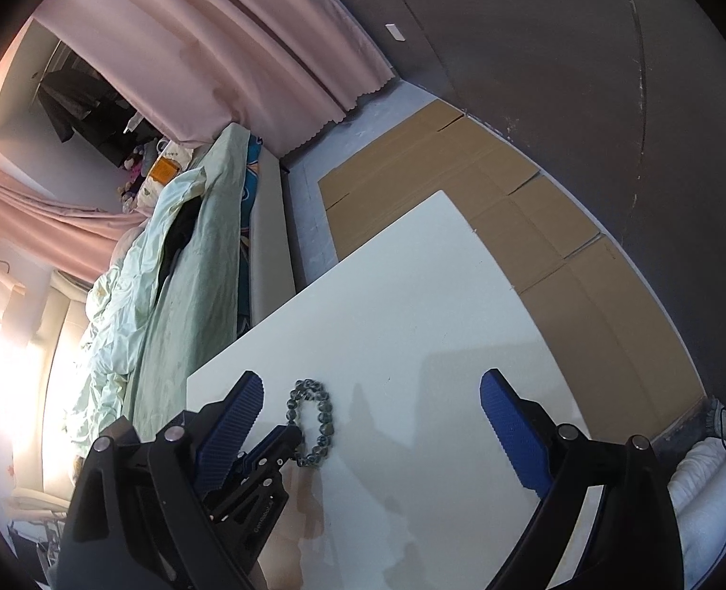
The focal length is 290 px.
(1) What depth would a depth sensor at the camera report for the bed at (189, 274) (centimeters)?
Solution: Approx. 59.3 centimeters.
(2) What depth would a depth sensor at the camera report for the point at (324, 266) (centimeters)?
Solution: Approx. 102.6 centimeters.
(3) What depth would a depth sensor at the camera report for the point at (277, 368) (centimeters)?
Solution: Approx. 28.1 centimeters.
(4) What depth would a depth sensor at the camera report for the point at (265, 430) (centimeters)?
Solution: Approx. 25.8 centimeters.
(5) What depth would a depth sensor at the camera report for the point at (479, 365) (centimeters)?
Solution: Approx. 17.1 centimeters.
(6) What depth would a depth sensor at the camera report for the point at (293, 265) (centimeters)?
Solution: Approx. 112.5 centimeters.
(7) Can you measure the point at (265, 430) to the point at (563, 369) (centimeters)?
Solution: Approx. 55.1 centimeters.
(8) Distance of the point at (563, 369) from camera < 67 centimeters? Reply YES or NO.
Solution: YES.
